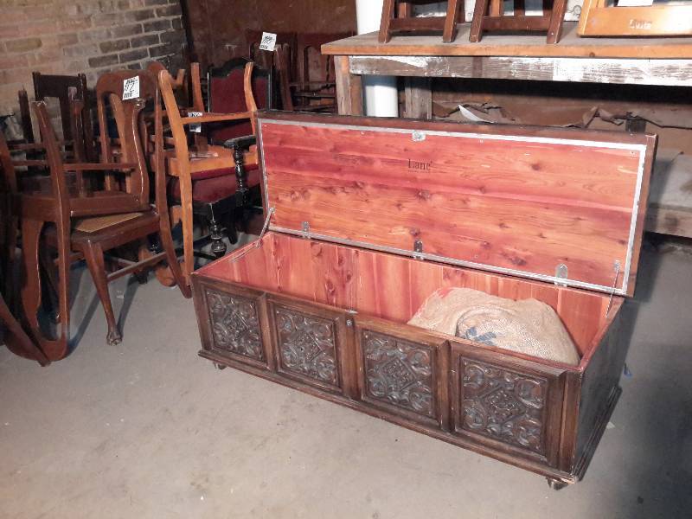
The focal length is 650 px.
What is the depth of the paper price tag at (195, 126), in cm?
333.9
